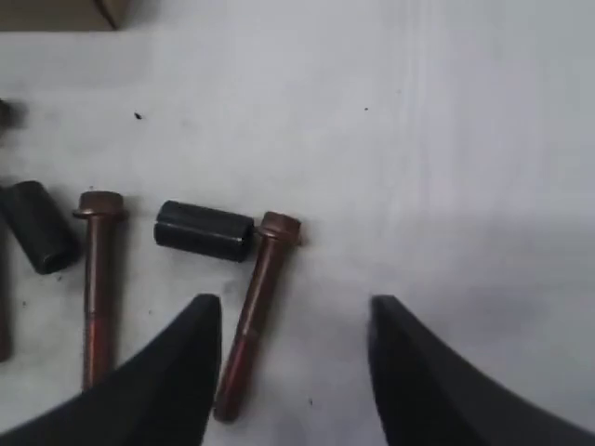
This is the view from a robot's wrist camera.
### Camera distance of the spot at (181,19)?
218 millimeters

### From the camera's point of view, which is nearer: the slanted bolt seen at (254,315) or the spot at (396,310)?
the spot at (396,310)

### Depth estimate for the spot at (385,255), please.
180 millimeters

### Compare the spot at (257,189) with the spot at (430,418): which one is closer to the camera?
the spot at (430,418)

